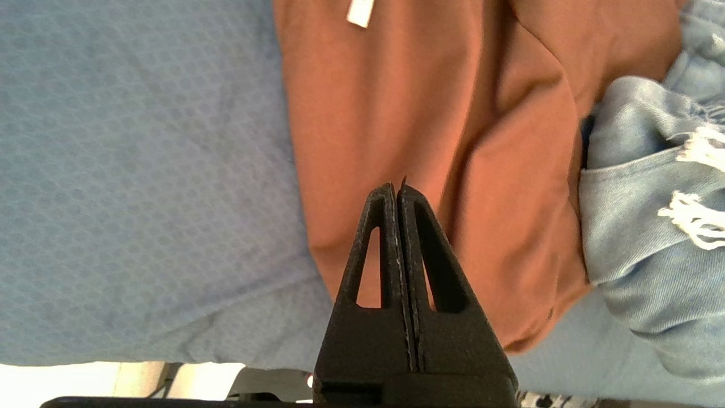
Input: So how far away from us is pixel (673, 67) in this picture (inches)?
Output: About 13.2 in from the camera.
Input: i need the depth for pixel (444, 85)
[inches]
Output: Maybe 9.1 in.
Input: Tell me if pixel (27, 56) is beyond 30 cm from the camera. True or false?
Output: false
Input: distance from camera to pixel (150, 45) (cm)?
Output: About 19.2 cm.
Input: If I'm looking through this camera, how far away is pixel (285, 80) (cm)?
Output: I'd say 21.5 cm.
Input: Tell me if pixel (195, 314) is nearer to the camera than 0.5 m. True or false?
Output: true
